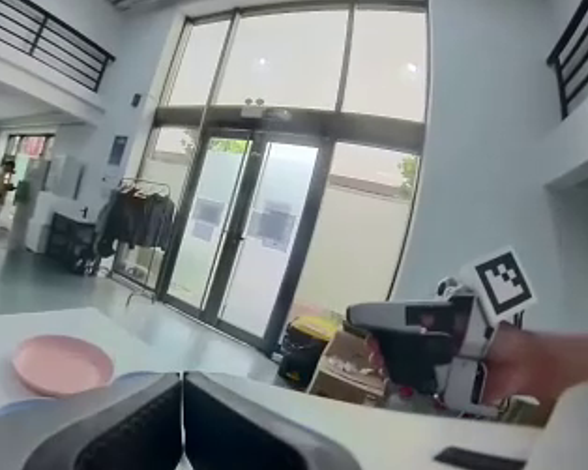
depth at the pink plate near (62,364)	0.50 metres
point (133,195) camera depth	3.10 metres
point (218,180) depth from viewpoint	3.50 metres
camera proximity point (85,45) vs point (44,308)	Point (44,308)
dist the pink plate near (62,364) to point (85,45)	5.22 metres
spatial distance point (44,308) to point (133,195)	1.75 metres
